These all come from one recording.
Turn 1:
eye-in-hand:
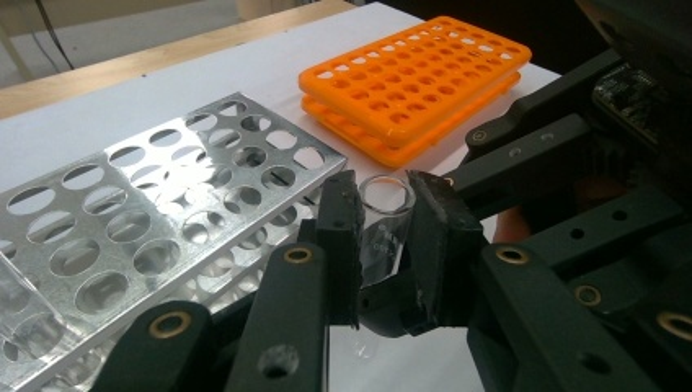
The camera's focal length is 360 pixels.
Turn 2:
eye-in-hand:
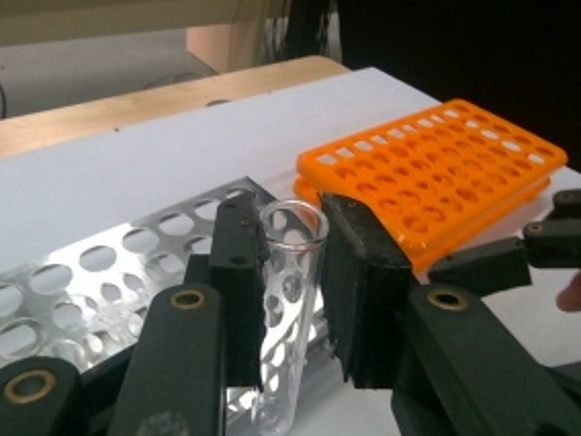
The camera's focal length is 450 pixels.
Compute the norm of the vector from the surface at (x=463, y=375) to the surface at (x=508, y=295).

0.330 m

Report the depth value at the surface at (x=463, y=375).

0.059 m

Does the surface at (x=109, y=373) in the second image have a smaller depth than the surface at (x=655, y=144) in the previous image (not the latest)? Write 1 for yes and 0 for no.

1

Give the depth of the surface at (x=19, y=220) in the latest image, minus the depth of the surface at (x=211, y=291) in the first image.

0.137 m

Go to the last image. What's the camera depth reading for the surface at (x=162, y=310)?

0.069 m

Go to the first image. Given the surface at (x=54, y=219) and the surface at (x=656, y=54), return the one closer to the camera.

the surface at (x=656, y=54)

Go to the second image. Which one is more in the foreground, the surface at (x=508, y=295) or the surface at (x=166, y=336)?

the surface at (x=166, y=336)

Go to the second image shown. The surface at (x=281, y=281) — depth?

0.100 m

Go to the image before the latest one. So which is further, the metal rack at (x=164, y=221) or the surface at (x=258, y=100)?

the surface at (x=258, y=100)

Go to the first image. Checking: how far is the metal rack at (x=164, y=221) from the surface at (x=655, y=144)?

0.182 m

